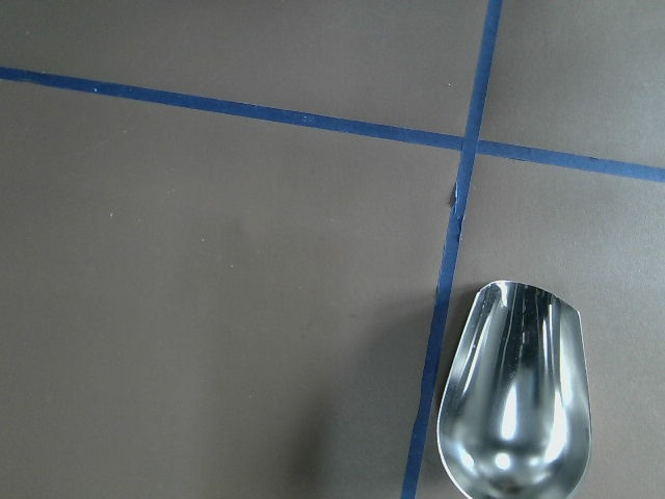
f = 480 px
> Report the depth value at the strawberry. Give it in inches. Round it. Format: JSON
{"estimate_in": null}
> Tell me the distance from the viewpoint to the point at 548,214. Give it in inches. Round it. Format: JSON
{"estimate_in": 14}
> What depth does the camera see the point at 282,463 at, in inches? Round it. Format: JSON
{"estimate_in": 14}
